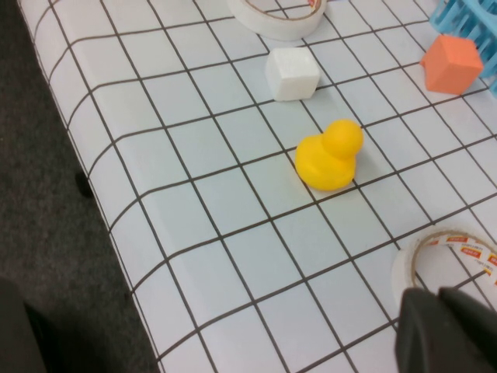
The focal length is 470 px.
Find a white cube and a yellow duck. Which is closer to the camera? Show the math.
White cube: pixel (290, 73), depth ~ 39.2 cm
Yellow duck: pixel (330, 155), depth ~ 35.4 cm
Depths: 35.4 < 39.2
Closer: yellow duck
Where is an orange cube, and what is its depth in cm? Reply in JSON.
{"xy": [450, 62], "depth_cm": 43.5}
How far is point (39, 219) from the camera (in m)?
0.980
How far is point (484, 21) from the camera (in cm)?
45.9
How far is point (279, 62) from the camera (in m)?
0.396
